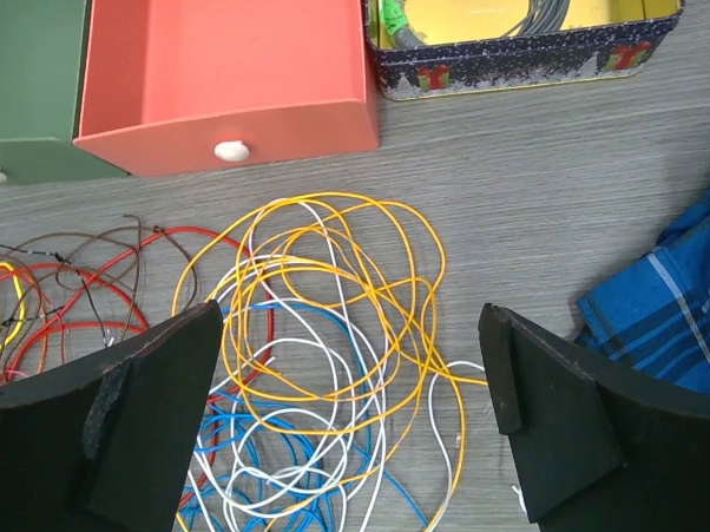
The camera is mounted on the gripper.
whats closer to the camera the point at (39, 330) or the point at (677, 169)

the point at (677, 169)

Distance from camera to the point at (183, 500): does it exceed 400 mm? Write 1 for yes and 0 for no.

0

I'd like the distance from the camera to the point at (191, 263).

approximately 318 mm

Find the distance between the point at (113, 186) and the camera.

approximately 349 mm

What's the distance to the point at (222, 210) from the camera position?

approximately 327 mm

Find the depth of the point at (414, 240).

approximately 295 mm

